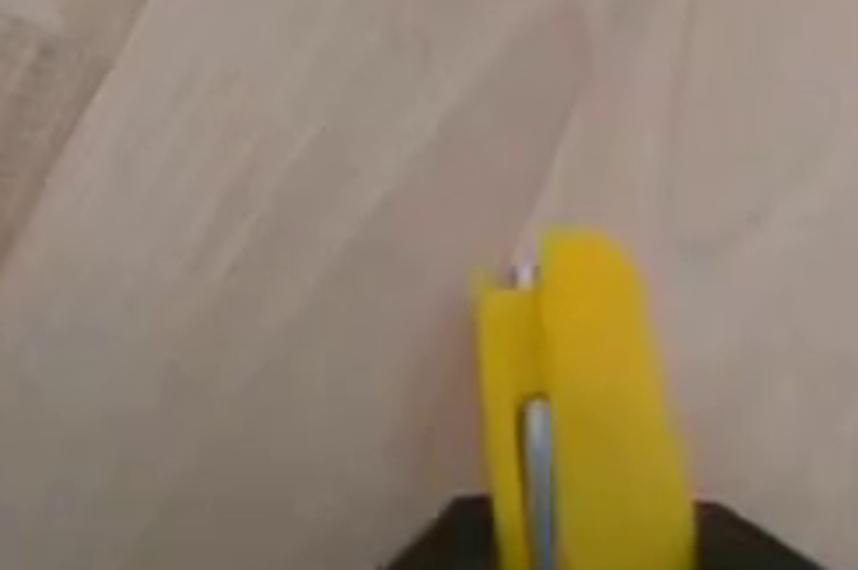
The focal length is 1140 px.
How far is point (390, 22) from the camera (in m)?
0.12
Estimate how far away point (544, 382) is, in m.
0.10
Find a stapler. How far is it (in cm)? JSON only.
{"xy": [583, 449], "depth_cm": 9.8}
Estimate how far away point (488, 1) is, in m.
0.12
